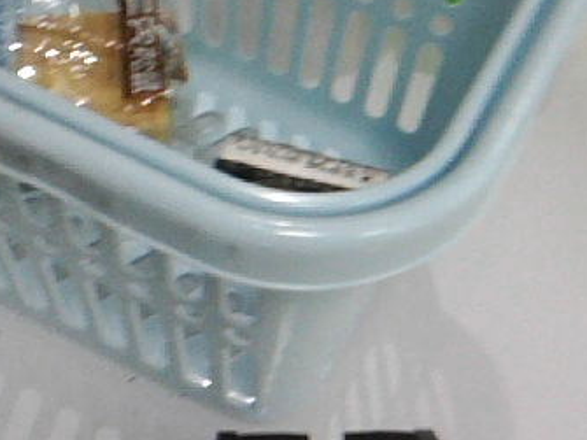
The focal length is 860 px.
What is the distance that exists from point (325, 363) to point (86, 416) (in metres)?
0.111

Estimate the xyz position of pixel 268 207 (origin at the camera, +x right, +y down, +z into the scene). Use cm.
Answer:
(-0.6, -0.3, 20.2)

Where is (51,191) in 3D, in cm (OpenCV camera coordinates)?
(-6.2, -0.7, 22.4)

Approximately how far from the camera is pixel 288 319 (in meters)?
0.268

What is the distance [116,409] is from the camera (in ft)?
1.206

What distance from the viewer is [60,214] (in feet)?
0.880

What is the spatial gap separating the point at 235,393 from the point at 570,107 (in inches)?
10.75

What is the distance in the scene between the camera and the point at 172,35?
1.373ft

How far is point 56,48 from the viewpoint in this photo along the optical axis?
41.3 centimetres

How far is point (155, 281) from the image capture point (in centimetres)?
28.1

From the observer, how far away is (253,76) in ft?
1.518

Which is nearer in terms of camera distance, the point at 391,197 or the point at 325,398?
the point at 391,197

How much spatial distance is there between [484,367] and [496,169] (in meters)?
0.198

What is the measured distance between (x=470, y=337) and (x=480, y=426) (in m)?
0.045

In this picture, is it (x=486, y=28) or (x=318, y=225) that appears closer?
(x=318, y=225)

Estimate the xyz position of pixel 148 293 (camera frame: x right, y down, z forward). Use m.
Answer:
(-0.050, 0.025, 0.295)

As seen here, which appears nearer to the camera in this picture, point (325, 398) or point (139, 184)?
point (139, 184)

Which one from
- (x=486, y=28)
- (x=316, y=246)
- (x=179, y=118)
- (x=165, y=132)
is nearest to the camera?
(x=316, y=246)

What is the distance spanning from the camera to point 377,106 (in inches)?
17.57

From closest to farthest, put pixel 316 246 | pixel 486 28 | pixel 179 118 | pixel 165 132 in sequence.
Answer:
pixel 316 246, pixel 486 28, pixel 165 132, pixel 179 118

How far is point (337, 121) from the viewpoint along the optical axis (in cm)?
45.4

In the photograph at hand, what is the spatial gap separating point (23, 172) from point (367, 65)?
9.23 inches

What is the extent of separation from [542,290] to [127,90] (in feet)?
0.726
